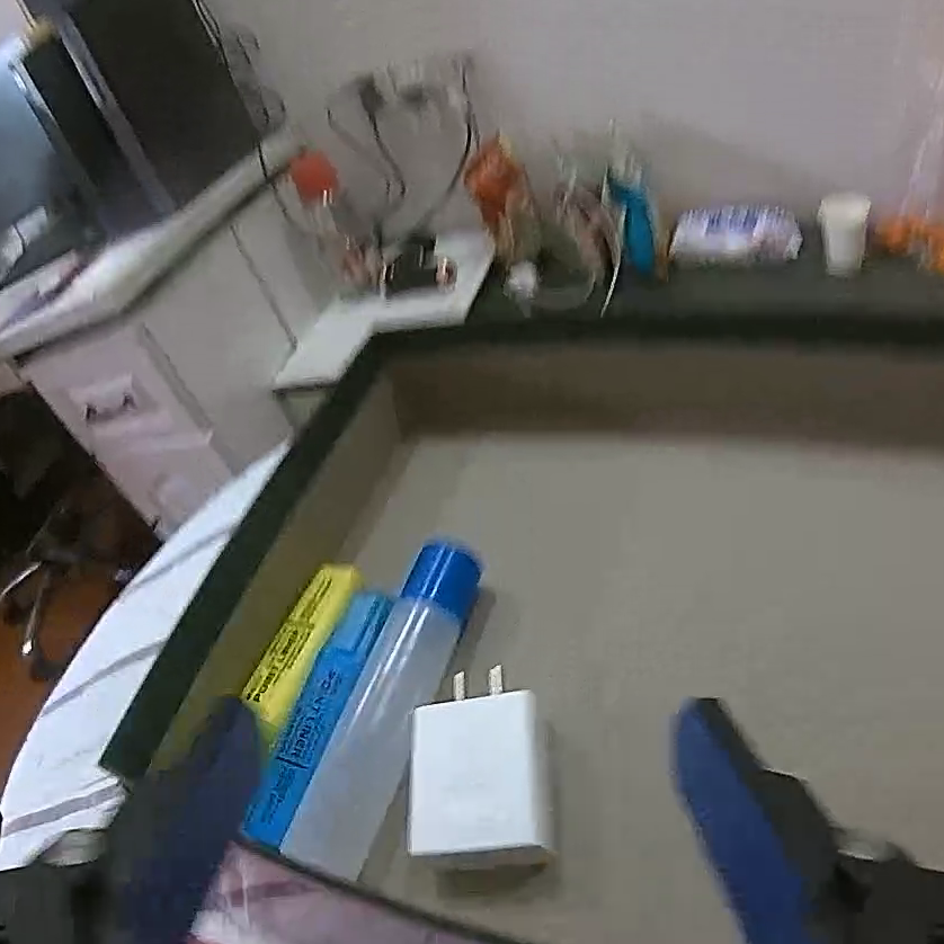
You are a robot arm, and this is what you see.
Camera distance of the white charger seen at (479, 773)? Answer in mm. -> 193 mm.
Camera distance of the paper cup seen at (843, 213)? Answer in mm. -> 795 mm.
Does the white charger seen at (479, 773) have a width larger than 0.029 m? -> Yes.
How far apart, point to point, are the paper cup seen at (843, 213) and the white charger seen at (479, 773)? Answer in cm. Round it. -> 95 cm.
